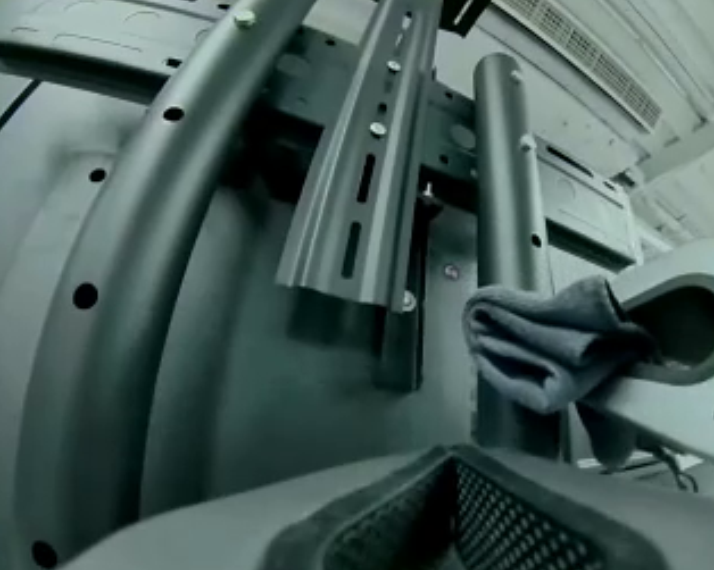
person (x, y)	not in the image
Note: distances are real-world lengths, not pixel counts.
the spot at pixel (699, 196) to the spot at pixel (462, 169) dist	302.7 cm
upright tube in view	yep
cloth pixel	(540, 337)
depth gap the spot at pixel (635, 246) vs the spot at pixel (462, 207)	4.5 cm
